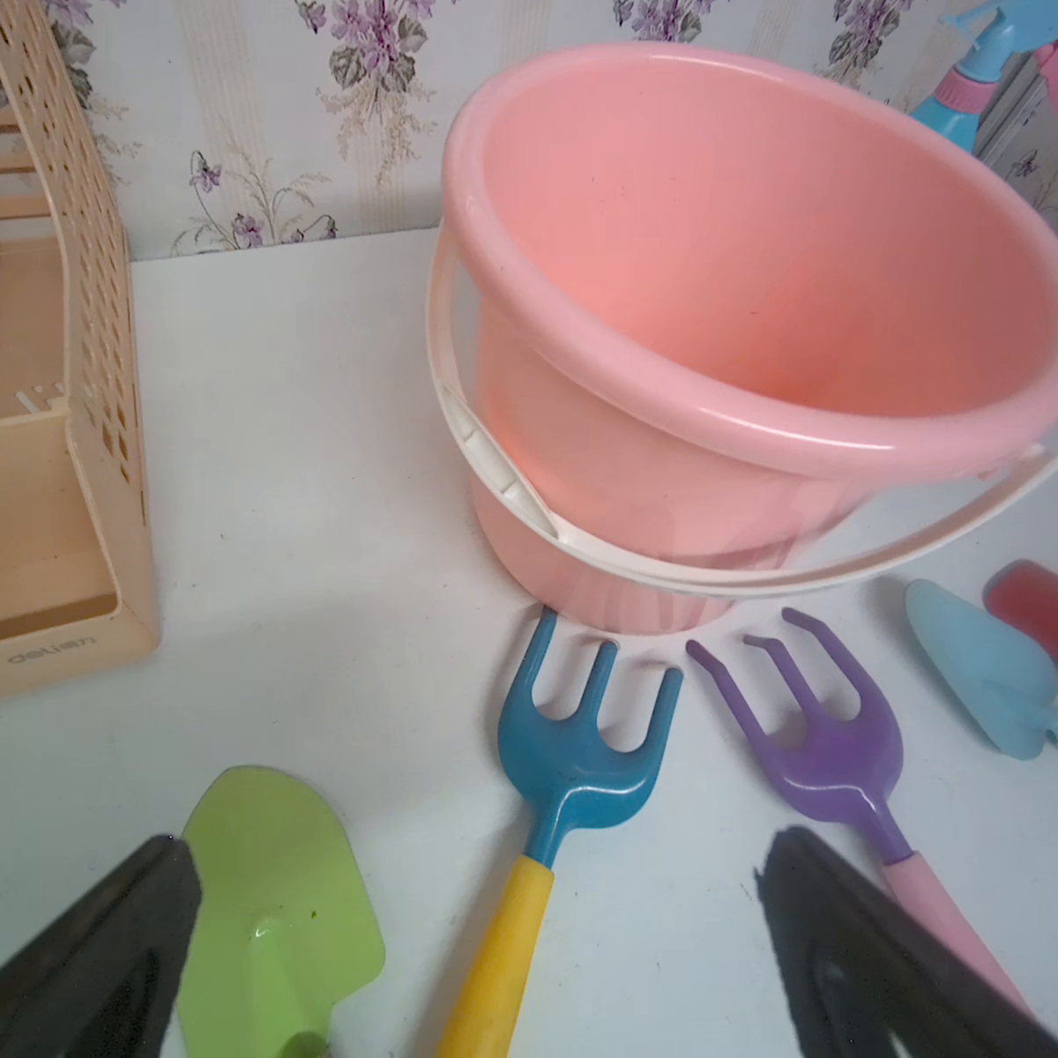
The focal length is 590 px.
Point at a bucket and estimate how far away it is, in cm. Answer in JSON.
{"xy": [784, 317], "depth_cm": 30.2}
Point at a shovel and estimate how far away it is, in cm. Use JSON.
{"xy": [284, 949], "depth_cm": 21.7}
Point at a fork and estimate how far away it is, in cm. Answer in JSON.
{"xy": [837, 777], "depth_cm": 26.7}
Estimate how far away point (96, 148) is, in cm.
38.6
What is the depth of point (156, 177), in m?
0.416
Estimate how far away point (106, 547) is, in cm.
23.6
